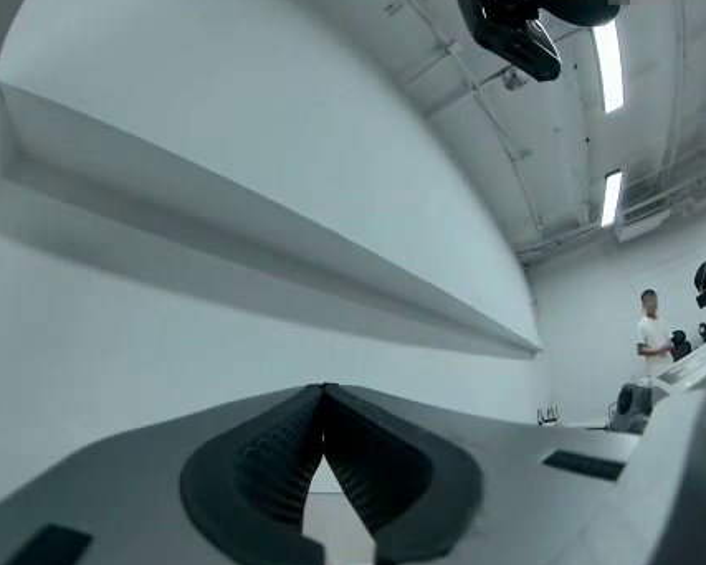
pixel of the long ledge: (281, 245)
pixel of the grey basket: Not in the image
